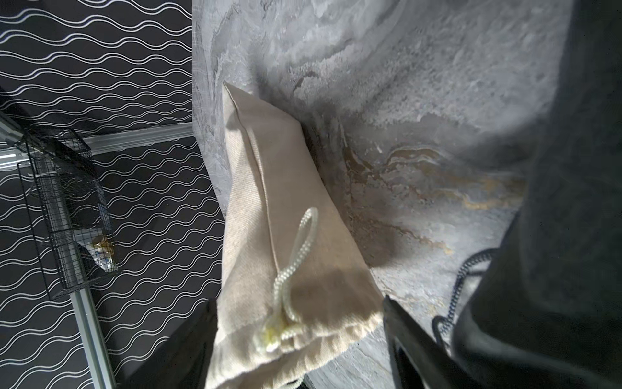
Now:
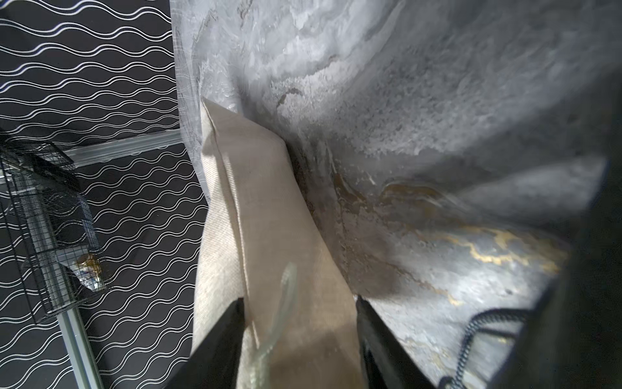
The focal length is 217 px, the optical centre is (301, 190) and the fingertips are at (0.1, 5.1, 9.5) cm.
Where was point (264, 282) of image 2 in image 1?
[284, 227]
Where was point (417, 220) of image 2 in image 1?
[418, 181]
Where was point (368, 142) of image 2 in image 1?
[377, 114]
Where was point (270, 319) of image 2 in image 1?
[291, 253]
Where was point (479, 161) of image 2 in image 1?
[470, 121]
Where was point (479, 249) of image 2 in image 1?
[470, 198]
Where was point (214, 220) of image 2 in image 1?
[240, 182]
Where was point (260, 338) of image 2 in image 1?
[283, 267]
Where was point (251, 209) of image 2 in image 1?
[272, 172]
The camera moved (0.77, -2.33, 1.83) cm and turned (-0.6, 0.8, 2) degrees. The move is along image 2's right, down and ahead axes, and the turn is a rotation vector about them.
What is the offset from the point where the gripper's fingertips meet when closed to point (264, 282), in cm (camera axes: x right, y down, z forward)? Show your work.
Same point in image 1: (284, 227)
Lens distortion: small
With the camera's turn undone = (284, 227) rotated by (0.6, -0.8, -2) degrees = (282, 225)
Parallax in y = 225 - 282 = -57 px
Pixels from centre = 225 - 190 = 35 px
Depth = (focal length * move down - pixels from centre * move ahead) / parallax = (217 * (-2.33) - 35 * 1.83) / (-57) = (-505.61 - 64.05) / (-57) = -569.66 / (-57) = 10.0 cm
Right of the camera ~ -1.7 cm
Down from the camera ~ 3.9 cm
Offset = (right, down, depth) - fingertips = (-1.7, 3.9, 10.0) - (0.1, 5.1, 9.5) = (-1.8, -1.2, 0.5) cm
Would the fingertips close on that exact spot? maybe
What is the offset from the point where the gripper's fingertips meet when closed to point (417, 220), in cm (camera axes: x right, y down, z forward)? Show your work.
Same point in image 1: (418, 181)
Lens distortion: small
With the camera's turn undone = (418, 181) rotated by (0.6, -0.8, -2) degrees = (414, 175)
Parallax in y = 175 - 220 = -45 px
Pixels from centre = 175 - 190 = -15 px
Depth = (focal length * move down - pixels from centre * move ahead) / parallax = (217 * (-2.33) - (-15) * 1.83) / (-45) = (-505.61 - (-27.45)) / (-45) = -478.16 / (-45) = 10.6 cm
Right of the camera = (x - centre x) * depth / focal length = (417 - 301) * 10.6 / 217 = 5.7 cm
Down from the camera = (y - centre y) * depth / focal length = (220 - 190) * 10.6 / 217 = 1.5 cm
Offset = (right, down, depth) - fingertips = (5.7, 1.5, 10.6) - (0.1, 5.1, 9.5) = (5.6, -3.6, 1.1) cm
Would the fingertips close on that exact spot? no
